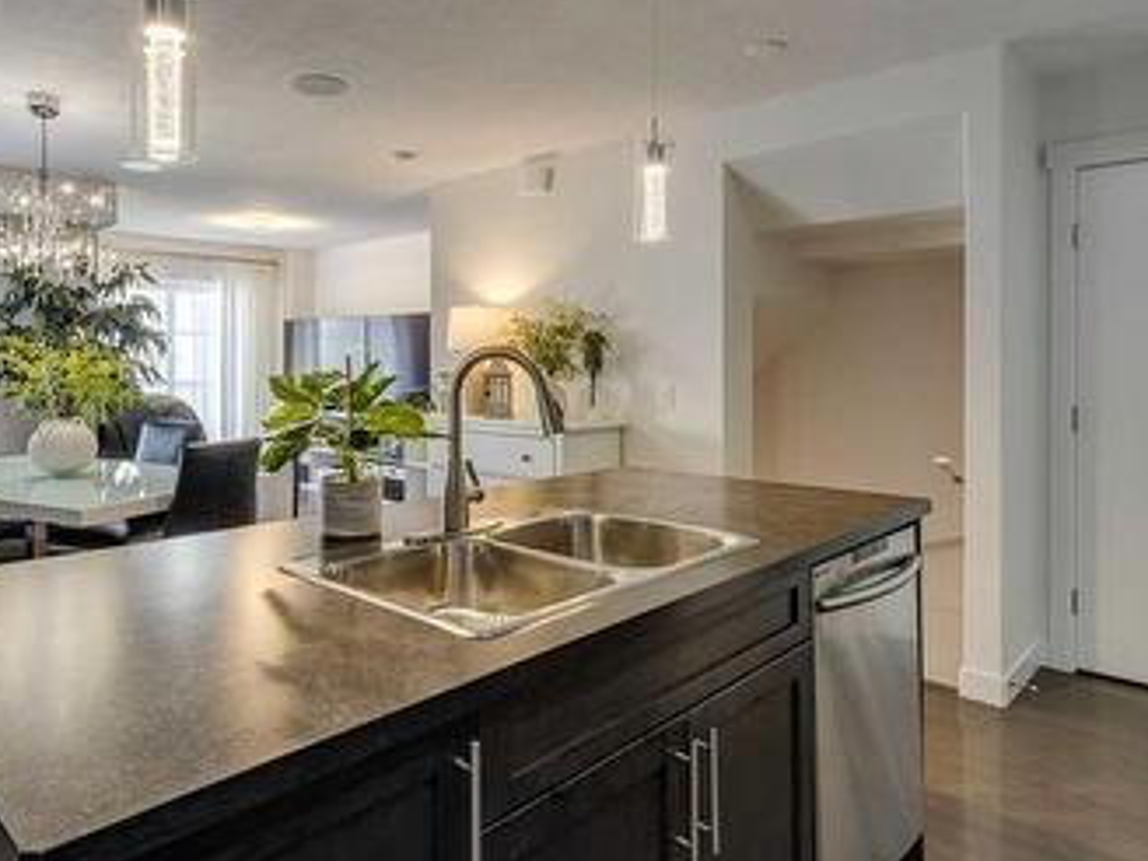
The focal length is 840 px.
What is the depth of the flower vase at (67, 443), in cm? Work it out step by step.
Edges: (26, 446), (99, 446)
Physical size: about 31.2 cm
Size in pixels = 99 - 26 = 73 px
Depth = focal length * physical size / size in pixels = 840 * 31.2 / 73 = 359.0 cm
